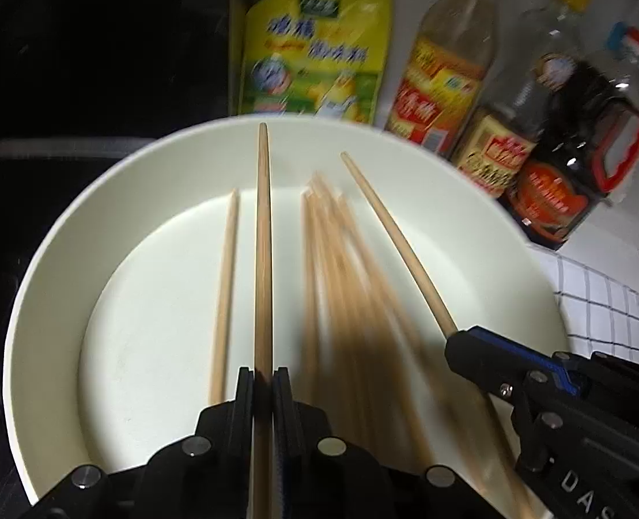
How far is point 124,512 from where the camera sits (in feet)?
0.178

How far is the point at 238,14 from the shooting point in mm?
218

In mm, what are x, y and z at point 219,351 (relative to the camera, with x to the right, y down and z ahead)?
(-52, 49, 177)

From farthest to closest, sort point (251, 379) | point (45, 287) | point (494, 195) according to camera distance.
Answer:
point (494, 195) > point (45, 287) > point (251, 379)

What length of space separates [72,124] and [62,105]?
0.078 ft

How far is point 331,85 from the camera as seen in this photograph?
0.954 feet

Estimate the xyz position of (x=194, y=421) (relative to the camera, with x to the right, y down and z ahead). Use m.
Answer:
(-0.060, 0.081, 0.154)

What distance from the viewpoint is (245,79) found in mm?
285

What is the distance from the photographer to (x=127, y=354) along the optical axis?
165mm

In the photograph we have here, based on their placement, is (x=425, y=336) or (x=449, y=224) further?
(x=449, y=224)

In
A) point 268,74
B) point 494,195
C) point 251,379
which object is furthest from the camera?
point 494,195

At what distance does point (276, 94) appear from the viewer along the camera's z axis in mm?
293

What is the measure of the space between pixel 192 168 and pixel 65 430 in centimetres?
16.9

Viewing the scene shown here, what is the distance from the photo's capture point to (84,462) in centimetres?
12.1

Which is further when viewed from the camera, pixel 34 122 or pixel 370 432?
pixel 34 122

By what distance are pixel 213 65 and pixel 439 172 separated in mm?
182

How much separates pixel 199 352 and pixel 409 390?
119 mm

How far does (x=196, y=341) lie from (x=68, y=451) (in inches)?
3.58

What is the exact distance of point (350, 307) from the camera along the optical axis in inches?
8.13

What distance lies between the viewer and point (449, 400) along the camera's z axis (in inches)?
7.38

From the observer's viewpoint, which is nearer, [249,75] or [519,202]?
[249,75]

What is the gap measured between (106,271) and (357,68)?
0.261 m

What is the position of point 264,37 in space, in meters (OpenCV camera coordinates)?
(-0.039, -0.194, 0.260)
